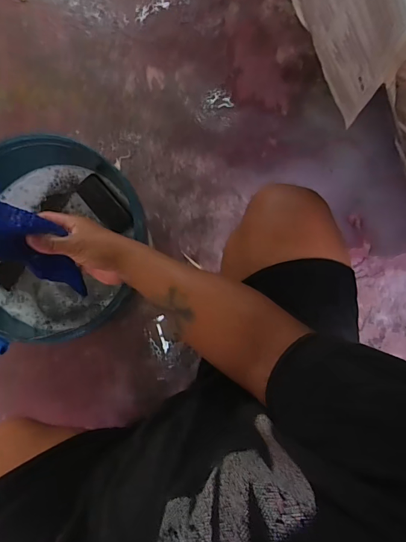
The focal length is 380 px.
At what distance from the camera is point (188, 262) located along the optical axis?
869mm

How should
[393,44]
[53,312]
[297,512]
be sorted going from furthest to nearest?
[53,312] → [393,44] → [297,512]

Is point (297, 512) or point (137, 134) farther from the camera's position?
point (137, 134)

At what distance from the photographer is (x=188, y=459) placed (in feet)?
1.23

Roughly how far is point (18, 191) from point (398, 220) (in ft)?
2.52

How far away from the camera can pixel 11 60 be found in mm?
904

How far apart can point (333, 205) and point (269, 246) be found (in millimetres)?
445

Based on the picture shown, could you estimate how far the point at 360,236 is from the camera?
864 mm

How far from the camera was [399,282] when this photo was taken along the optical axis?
33.57 inches

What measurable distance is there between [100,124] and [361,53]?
23.97 inches

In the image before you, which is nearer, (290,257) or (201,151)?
(290,257)

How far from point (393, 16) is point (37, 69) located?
2.676 feet

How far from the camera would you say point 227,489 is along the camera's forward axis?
287 millimetres

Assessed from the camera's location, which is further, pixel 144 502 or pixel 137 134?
pixel 137 134

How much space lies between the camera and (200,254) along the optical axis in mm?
879

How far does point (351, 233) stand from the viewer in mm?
875

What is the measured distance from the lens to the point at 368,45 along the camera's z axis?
17.73 inches

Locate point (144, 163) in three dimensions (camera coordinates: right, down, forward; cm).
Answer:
(-13.6, -24.7, 89.3)

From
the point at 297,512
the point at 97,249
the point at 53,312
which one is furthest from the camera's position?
the point at 53,312

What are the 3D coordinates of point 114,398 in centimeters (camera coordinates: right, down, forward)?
(-20.0, 28.6, 84.9)

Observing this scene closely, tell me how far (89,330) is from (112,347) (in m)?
0.34

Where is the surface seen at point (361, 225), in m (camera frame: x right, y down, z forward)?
(0.352, -0.100, 0.861)

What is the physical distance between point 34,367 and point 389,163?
910 millimetres
